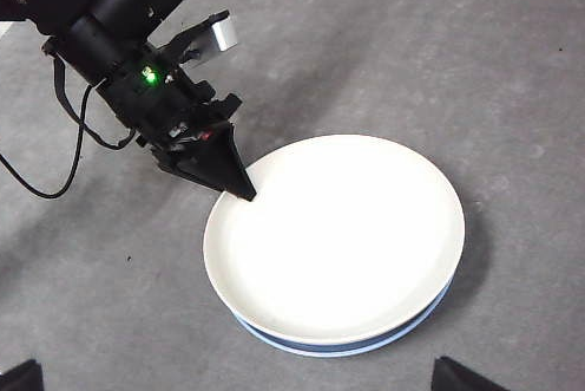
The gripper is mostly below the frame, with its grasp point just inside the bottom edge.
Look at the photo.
fingertip-to-white plate near (335, 234) distance	343 mm
